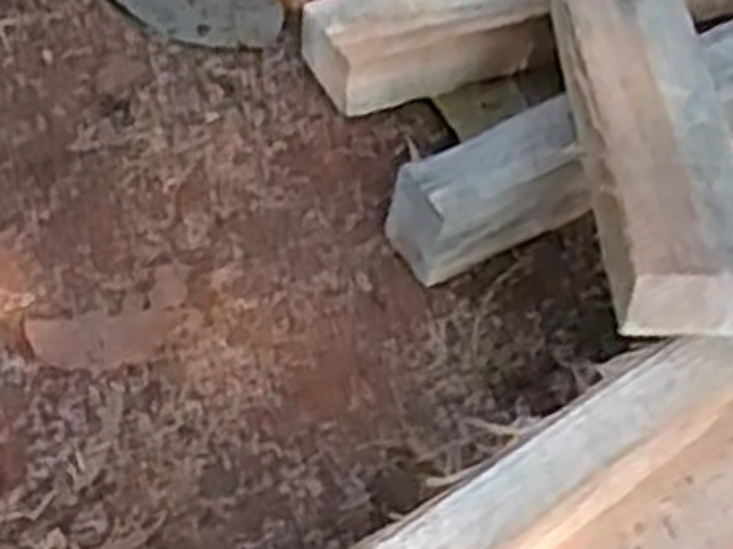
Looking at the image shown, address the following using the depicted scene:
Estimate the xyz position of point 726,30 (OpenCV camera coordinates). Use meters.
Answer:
(0.193, -0.131, 0.724)

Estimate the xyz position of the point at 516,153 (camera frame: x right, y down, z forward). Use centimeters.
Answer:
(7.3, -5.9, 64.9)

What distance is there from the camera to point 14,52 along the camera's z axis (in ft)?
2.417

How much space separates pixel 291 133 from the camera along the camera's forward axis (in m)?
0.716

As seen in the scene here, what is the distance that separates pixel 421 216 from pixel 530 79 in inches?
6.23

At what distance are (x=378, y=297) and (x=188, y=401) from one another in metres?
0.112

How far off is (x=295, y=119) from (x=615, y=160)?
20.7cm

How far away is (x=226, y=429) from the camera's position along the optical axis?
1.981 feet

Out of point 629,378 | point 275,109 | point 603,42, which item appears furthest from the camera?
point 275,109

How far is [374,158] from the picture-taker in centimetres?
70.8

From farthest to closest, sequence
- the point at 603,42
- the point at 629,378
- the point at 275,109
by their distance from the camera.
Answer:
the point at 275,109 > the point at 603,42 > the point at 629,378

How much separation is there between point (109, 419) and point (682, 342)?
0.261 m

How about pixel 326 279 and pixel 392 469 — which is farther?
pixel 326 279

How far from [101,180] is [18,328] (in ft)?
0.325

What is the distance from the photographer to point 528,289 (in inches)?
26.11

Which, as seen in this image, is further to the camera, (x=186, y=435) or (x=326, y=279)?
(x=326, y=279)

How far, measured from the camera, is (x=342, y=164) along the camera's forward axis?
0.706 m

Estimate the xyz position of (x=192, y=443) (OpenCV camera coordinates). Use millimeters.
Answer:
(-81, 78, 598)

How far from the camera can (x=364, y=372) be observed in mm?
626

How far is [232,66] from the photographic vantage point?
74.5cm

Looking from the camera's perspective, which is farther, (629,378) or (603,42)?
(603,42)

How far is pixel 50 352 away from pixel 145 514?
10.1cm

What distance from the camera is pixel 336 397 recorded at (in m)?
0.617
